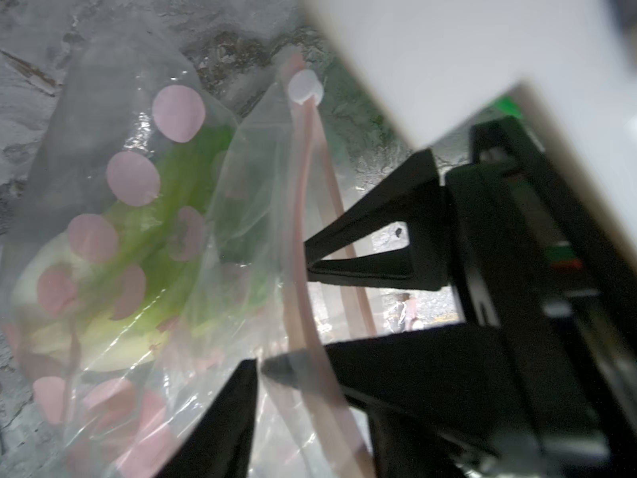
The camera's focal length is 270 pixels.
In this picture, how far from the camera is the spot at (0, 346)?
(A) 21.8 centimetres
(B) 33.9 centimetres
A

Work out how far the spot at (17, 394) is from the camera's viewpoint.
(A) 22.3 centimetres
(B) 48.5 centimetres
A

How far does the spot at (196, 439) lie from the point of view of this shot?
(A) 14.1 centimetres
(B) 9.5 centimetres
(C) 21.0 centimetres
(D) 6.3 centimetres
D

What's the depth of the spot at (223, 400) in this frame?
(A) 7.5 centimetres
(B) 12.7 centimetres
(C) 21.4 centimetres
(D) 4.5 centimetres
A

distance the spot at (196, 439) and the spot at (17, 394)
(A) 28.5 centimetres
(B) 44.5 centimetres
A

Please determine how far apart the spot at (535, 211) and the spot at (371, 370) are.
(A) 3.8 centimetres
(B) 6.1 centimetres
(C) 2.4 centimetres
B

Give me the depth of the spot at (442, 447).
(A) 6.5 centimetres
(B) 11.7 centimetres
A

